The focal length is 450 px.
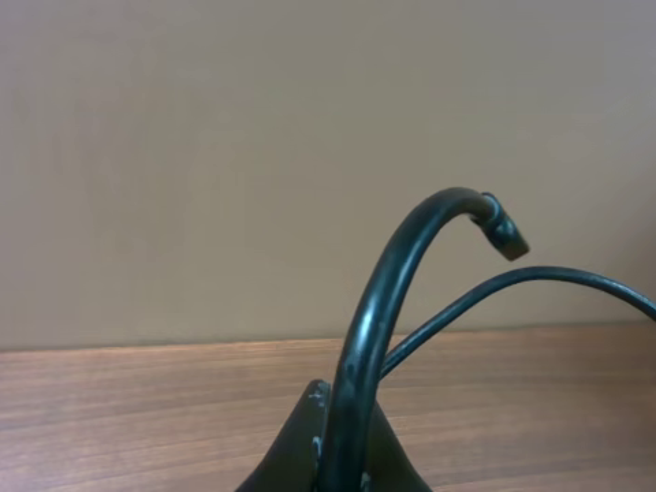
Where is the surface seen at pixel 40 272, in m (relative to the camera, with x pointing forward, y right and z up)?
(0.515, -0.331, -0.031)

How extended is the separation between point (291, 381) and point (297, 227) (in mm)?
204

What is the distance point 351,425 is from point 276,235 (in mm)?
478

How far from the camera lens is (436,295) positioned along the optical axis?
0.649m

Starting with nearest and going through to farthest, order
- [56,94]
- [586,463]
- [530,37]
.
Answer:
[56,94] < [530,37] < [586,463]

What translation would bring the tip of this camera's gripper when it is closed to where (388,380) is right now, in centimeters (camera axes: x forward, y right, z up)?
(50.5, 8.1, -14.9)

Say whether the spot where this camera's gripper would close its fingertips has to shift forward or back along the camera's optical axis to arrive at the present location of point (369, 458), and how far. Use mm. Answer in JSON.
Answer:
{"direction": "back", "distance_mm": 32}

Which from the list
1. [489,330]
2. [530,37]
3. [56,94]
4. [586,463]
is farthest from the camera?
[489,330]

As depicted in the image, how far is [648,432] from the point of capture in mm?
577

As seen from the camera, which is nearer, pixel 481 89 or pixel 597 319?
pixel 481 89

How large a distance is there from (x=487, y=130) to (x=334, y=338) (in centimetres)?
35.4

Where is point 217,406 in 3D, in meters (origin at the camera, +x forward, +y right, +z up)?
(0.537, -0.133, -0.194)

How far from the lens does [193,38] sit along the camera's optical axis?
40.5 cm

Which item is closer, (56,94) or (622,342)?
(56,94)

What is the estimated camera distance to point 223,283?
1.871 feet

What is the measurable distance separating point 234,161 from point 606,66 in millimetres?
430

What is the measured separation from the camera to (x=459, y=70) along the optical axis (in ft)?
1.515

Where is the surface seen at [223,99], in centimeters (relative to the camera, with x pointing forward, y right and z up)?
(44.0, -10.3, 14.5)

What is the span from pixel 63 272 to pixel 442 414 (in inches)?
19.40

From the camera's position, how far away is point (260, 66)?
428 mm

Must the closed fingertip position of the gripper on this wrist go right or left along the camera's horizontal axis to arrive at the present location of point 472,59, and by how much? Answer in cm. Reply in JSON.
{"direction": "right", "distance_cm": 14.9}

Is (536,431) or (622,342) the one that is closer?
(536,431)

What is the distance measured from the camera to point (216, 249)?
21.22 inches

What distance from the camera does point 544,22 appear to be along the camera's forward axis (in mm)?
448

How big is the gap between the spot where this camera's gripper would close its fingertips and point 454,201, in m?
0.051

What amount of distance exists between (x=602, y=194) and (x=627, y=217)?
0.250ft

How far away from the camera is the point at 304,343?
636 millimetres
